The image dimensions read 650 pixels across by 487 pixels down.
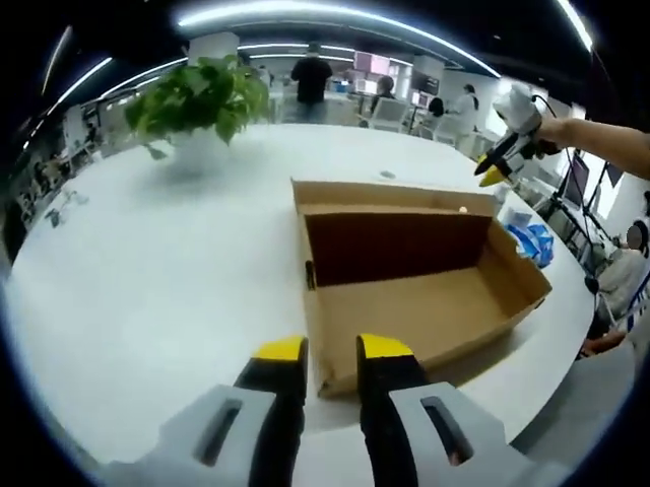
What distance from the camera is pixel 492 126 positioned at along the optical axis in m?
3.384

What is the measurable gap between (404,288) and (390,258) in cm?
4.4

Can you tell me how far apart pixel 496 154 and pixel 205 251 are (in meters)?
0.510

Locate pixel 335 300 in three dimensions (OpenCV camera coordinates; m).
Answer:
(0.003, 0.067, 0.237)

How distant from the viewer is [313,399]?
0.507 ft

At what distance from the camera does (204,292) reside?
0.220 meters

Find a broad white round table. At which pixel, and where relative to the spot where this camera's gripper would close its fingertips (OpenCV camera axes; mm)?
(153, 285), offset (-237, 8, 84)

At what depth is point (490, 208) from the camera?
0.278 metres

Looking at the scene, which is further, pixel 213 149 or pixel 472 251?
pixel 213 149

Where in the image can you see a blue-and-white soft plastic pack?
(529, 241)

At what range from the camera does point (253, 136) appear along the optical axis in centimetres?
70.5

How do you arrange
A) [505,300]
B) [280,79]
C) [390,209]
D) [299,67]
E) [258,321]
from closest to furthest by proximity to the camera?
[258,321], [505,300], [390,209], [299,67], [280,79]

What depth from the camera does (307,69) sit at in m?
1.923

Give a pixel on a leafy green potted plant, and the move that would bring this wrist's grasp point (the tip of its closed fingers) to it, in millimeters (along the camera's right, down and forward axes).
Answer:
[202,96], offset (-247, -328, 159)

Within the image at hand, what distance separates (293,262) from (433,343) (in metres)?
0.200

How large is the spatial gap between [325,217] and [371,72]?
3.433 m

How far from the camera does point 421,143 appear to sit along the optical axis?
926 millimetres

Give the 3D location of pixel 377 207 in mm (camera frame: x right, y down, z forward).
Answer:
(78, -61, 370)

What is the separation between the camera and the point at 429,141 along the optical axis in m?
1.019

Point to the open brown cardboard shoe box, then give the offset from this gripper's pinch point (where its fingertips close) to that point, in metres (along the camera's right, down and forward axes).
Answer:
(405, 294), offset (0.094, 0.016, 0.128)

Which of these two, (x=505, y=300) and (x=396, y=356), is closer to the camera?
(x=396, y=356)
